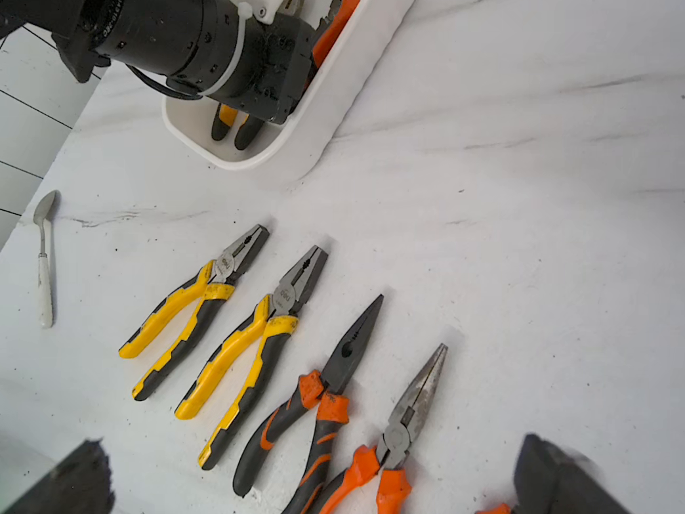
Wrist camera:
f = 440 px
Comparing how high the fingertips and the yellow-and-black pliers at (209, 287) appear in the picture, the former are lower.
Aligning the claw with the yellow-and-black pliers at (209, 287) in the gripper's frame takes 9 cm to the left and 13 cm down.
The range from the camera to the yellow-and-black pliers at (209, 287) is 37 cm.
